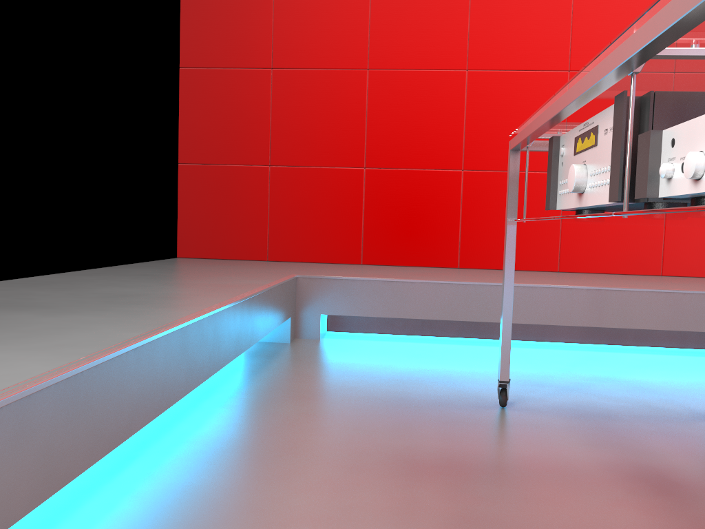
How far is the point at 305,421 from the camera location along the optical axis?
55.2 inches

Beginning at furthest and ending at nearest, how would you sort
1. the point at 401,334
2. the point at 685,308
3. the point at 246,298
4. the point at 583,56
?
the point at 583,56 > the point at 401,334 > the point at 685,308 > the point at 246,298

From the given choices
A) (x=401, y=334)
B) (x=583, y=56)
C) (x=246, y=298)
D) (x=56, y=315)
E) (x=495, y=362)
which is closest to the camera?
(x=56, y=315)

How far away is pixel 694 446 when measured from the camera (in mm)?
1320

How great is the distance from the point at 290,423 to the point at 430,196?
6.42ft

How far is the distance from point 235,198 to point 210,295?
1616mm

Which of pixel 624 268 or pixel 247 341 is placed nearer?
pixel 247 341

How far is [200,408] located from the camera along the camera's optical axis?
148 cm

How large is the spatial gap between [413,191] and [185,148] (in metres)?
1.22

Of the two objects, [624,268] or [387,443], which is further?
[624,268]

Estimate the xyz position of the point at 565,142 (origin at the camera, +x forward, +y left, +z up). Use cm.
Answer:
(113, -40, 23)

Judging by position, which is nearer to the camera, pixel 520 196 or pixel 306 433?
pixel 306 433

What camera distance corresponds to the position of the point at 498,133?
3.08m

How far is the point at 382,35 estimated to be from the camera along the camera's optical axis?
10.2ft

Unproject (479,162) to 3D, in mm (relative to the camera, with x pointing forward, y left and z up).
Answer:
(3091, -643, 518)

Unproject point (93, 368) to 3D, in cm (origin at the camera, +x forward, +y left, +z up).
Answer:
(87, 37, -15)

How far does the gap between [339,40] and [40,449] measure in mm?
2761

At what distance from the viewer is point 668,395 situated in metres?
1.74

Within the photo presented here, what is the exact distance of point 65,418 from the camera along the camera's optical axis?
80 centimetres

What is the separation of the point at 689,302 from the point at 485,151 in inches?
48.4

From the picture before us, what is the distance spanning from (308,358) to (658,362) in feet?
4.10

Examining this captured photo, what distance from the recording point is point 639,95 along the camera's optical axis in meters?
1.02

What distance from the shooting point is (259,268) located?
268 cm
